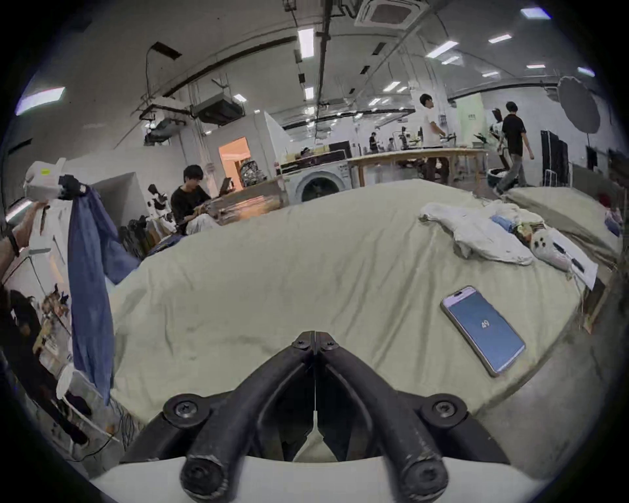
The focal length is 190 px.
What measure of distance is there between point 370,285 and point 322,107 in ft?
28.896

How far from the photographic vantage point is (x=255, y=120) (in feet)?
16.719

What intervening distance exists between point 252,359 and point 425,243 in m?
0.434

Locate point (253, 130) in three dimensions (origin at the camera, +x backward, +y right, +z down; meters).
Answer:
(-5.267, -2.081, -4.118)

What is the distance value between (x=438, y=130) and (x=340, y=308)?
459.0 cm

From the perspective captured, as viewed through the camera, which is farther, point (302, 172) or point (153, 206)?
point (153, 206)

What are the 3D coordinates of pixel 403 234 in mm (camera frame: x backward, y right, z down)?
(-458, 236, -46)

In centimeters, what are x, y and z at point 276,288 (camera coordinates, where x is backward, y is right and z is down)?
(-39.9, -8.2, 8.1)

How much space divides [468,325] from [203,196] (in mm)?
2339

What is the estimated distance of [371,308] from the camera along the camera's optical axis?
0.287 m

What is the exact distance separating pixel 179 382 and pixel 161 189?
6036 mm

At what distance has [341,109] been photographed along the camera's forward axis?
6.518 metres

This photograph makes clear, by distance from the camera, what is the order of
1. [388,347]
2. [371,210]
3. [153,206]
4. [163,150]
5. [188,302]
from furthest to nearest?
[163,150], [153,206], [371,210], [188,302], [388,347]

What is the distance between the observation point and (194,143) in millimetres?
4656

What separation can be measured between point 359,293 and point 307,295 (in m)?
0.101

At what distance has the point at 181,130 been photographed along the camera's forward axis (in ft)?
13.865

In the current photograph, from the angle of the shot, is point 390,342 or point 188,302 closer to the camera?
point 390,342

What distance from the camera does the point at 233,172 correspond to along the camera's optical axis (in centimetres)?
591.5

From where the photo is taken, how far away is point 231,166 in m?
5.812

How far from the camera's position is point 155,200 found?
284.0cm

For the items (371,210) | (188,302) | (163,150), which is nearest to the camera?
(188,302)

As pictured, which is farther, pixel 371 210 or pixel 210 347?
pixel 371 210

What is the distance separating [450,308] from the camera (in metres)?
0.225
